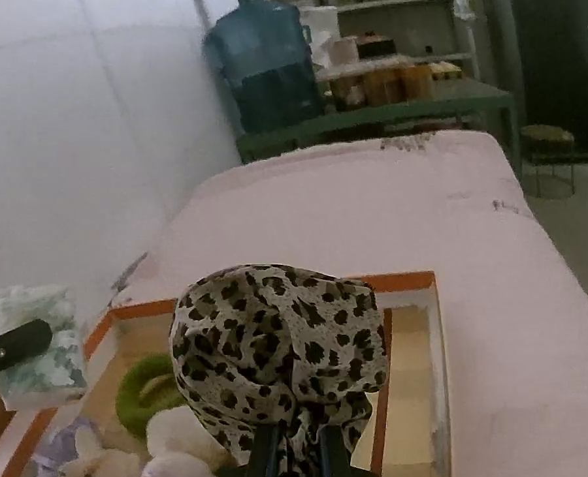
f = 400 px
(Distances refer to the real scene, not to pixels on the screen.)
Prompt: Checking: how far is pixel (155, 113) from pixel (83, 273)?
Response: 39.5 centimetres

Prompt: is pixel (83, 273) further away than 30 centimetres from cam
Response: yes

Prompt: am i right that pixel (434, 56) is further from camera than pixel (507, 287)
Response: yes

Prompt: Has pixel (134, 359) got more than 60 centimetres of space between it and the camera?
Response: no

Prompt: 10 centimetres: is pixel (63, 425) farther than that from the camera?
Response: yes

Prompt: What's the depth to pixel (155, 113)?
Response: 75.2 centimetres

